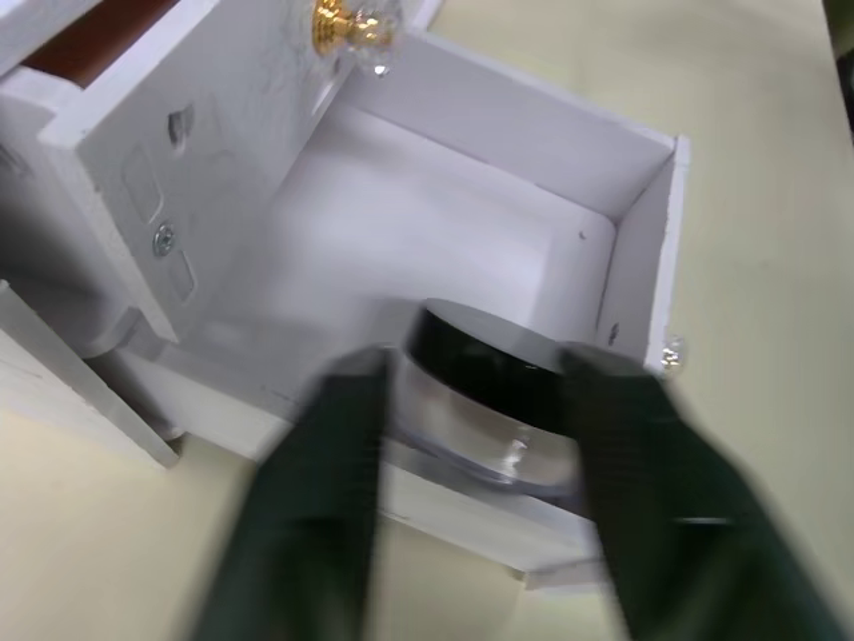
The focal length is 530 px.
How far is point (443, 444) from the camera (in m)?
0.104
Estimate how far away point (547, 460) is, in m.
0.100
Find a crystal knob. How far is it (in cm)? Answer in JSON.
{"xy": [368, 30], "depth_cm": 11.5}
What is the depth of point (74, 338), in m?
0.092
